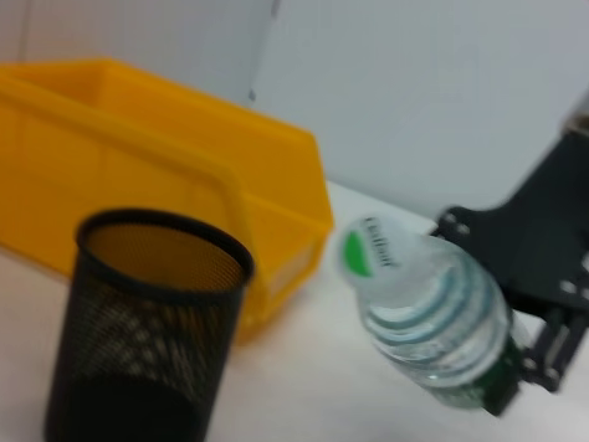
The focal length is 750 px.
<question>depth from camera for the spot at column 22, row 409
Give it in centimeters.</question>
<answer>37.3 centimeters</answer>
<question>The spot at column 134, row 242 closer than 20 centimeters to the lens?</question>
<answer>nope</answer>
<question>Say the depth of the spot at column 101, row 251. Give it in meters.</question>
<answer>0.360 meters</answer>
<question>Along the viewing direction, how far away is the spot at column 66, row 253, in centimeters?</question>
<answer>49.7 centimeters</answer>
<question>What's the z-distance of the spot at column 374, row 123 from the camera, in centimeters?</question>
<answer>87.5 centimeters</answer>
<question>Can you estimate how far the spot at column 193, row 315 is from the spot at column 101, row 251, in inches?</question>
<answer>2.8 inches</answer>
